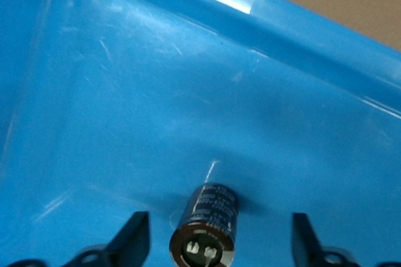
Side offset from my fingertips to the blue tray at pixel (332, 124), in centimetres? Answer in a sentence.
The left/right displacement of the blue tray at pixel (332, 124) relative to the tool tip is 6.1 centimetres right.
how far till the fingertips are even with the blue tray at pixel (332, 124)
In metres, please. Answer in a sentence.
For the fingertips to be even with the blue tray at pixel (332, 124), the arm must advance 0.007 metres.
